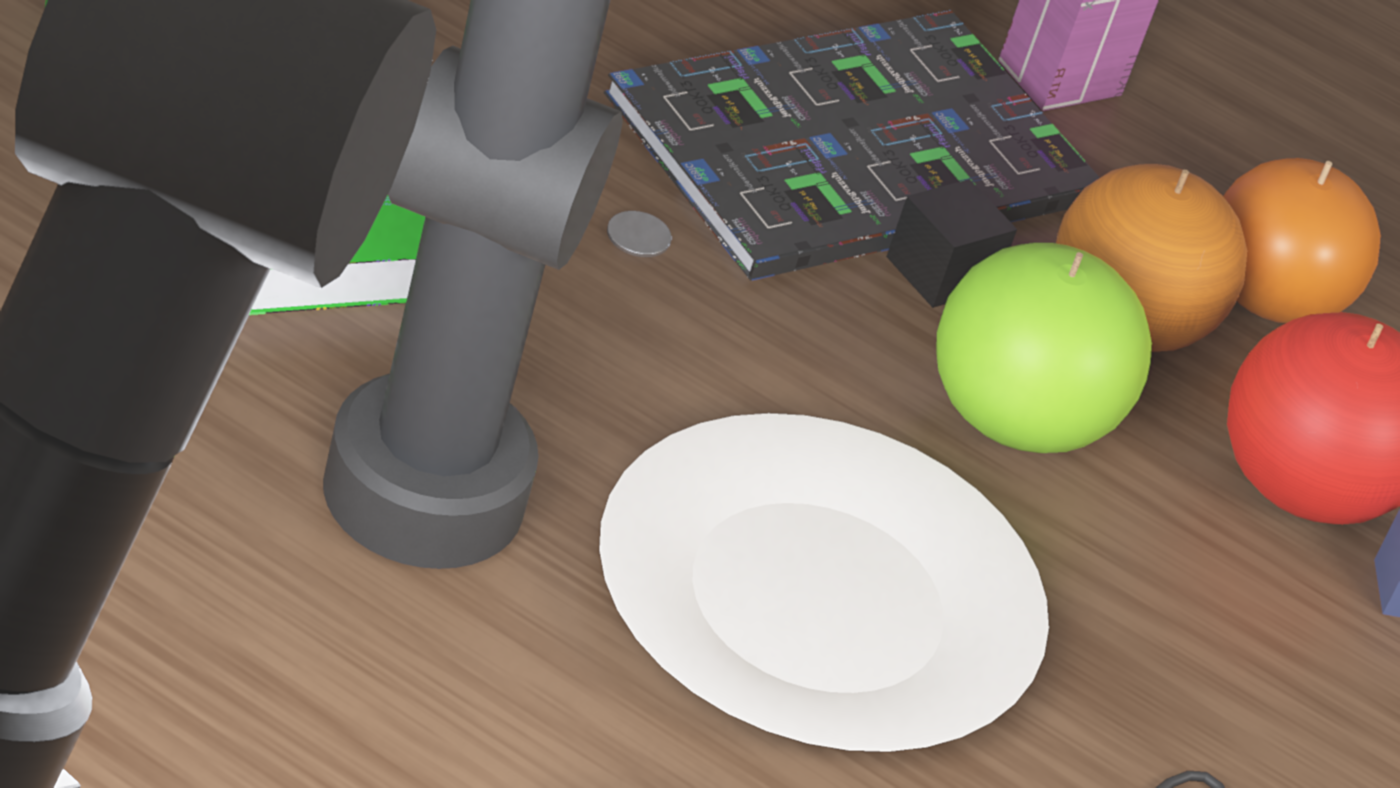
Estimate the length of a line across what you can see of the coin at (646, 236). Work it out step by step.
Physical size ≈ 2.6 cm
Endpoints: (608, 223), (669, 244)
Size in pixels = √((669 − 608)² + (244 − 223)²) = 65 px
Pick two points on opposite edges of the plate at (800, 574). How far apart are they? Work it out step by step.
Physical size ≈ 16.5 cm
Endpoints: (604, 514), (1044, 650)
Size in pixels = √((1044 − 604)² + (650 − 514)²) = 461 px
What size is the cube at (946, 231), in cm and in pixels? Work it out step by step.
Physical size ≈ 4.6 cm
Endpoints: (901, 273), (985, 197)
Size in pixels = √((985 − 901)² + (273 − 197)²) = 113 px
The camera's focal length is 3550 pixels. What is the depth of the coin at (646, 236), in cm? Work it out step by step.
Distance from the camera = focal length × physical size / size in pixels = 3550 × 2.6 / 65 = 142.0 cm
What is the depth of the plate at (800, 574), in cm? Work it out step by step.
Distance from the camera = focal length × physical size / size in pixels = 3550 × 16.5 / 461 = 127.1 cm
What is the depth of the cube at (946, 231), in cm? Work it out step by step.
Distance from the camera = focal length × physical size / size in pixels = 3550 × 4.6 / 113 = 144.5 cm
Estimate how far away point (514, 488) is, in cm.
124.9
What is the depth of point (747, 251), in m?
1.411
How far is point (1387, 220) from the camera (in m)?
1.540
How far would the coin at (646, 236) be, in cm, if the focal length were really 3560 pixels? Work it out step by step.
Distance from the camera = focal length × physical size / size in pixels = 3560 × 2.6 / 65 = 142.4 cm
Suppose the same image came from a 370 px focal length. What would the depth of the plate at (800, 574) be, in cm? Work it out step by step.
Distance from the camera = focal length × physical size / size in pixels = 370 × 16.5 / 461 = 13.2 cm
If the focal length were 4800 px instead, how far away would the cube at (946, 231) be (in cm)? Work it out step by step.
Distance from the camera = focal length × physical size / size in pixels = 4800 × 4.6 / 113 = 195.4 cm
